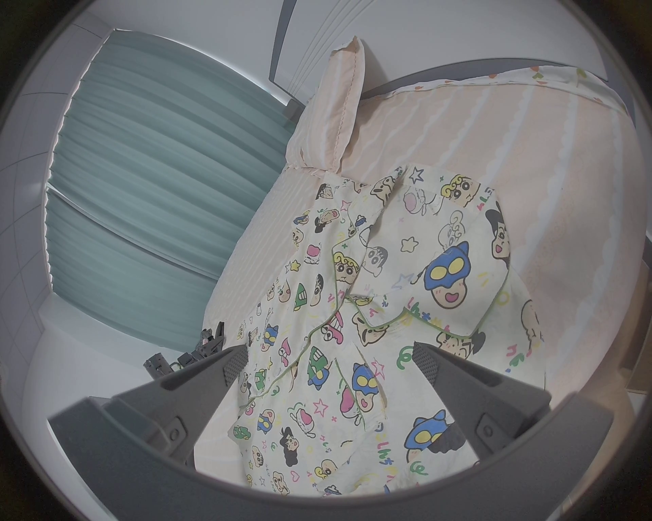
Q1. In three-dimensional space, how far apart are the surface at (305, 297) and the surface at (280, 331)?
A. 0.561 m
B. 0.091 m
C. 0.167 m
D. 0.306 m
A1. B.

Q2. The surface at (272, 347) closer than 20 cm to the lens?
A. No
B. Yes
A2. A.

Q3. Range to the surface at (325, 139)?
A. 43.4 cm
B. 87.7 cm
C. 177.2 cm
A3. A.

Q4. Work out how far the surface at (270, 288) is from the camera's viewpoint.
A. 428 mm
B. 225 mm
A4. A.

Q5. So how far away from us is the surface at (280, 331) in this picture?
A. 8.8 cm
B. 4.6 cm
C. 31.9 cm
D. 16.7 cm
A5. C.

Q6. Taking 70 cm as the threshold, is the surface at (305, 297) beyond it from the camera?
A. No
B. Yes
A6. A.

